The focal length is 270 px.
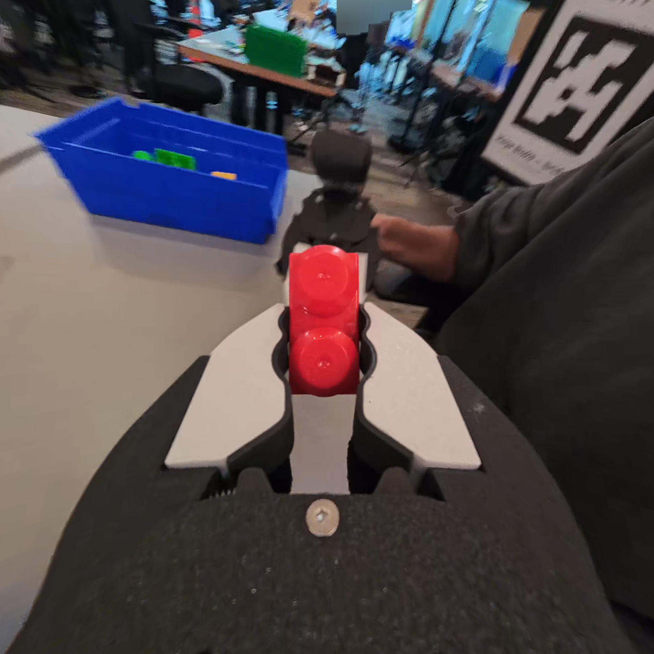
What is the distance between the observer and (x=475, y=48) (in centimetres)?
234.0

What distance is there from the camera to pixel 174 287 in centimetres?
36.0

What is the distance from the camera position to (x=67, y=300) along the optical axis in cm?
31.4

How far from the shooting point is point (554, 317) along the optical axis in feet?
0.96

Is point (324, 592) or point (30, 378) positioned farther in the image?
point (30, 378)

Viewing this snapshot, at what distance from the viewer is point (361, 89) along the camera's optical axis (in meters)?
4.12

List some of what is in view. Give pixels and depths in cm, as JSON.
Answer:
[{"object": "pale grey table", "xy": [106, 336], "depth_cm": 29.7}, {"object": "blue bin", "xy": [170, 191], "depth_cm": 37.8}, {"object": "red two-stud block", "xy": [323, 318], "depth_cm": 11.3}]

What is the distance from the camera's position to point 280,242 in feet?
1.55

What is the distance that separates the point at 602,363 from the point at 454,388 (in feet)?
0.87

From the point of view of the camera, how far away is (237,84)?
2141mm

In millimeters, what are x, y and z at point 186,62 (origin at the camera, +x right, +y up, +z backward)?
(-1631, 3073, -3192)

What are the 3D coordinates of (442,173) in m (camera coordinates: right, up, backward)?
(1.287, 1.699, -3.044)

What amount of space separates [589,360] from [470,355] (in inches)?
5.07

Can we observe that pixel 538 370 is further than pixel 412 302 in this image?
No

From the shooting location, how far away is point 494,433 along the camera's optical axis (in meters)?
0.07

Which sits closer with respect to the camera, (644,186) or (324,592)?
(324,592)

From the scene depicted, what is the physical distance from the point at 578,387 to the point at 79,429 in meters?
0.45

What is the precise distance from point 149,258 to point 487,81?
3.25m
